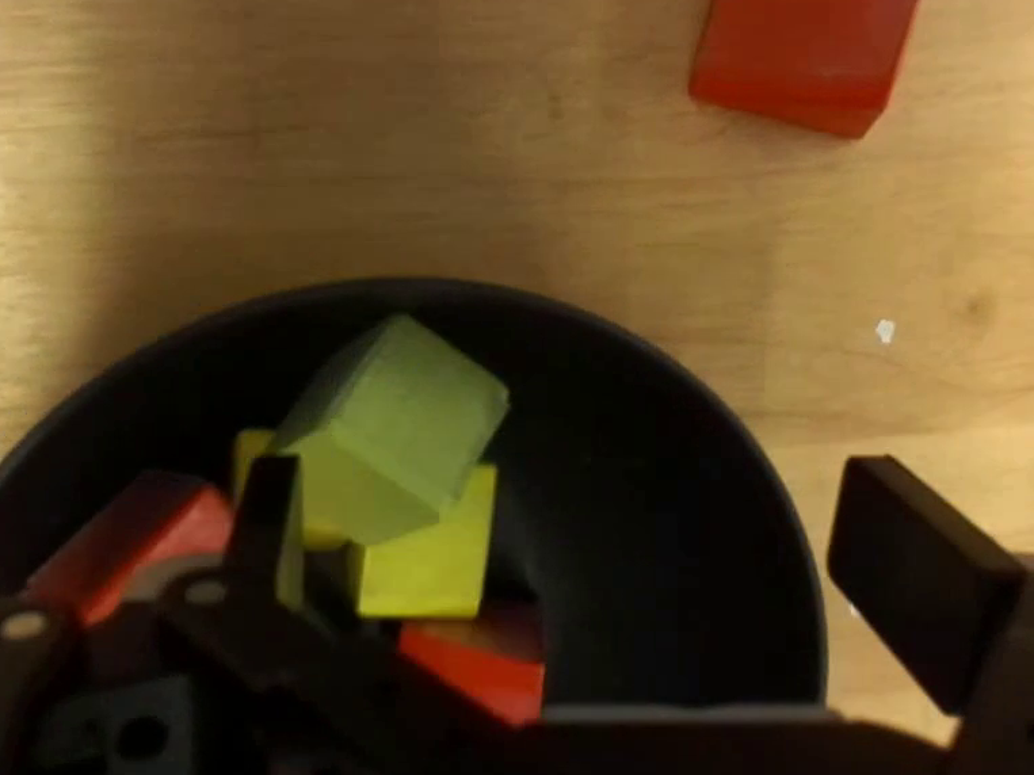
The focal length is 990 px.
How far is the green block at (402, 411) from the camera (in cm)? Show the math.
Actual span: about 4.2 cm
Opposite edges: (328, 522), (449, 344)
Span in the image = sqrt((449 - 328)^2 + (522 - 344)^2) = 215 px
Distance from the camera = focal length * actual span / span in the image = 990 * 4.2 / 215 = 19.3 cm
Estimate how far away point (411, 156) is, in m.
0.220
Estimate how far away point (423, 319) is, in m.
0.188
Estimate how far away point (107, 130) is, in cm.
20.7
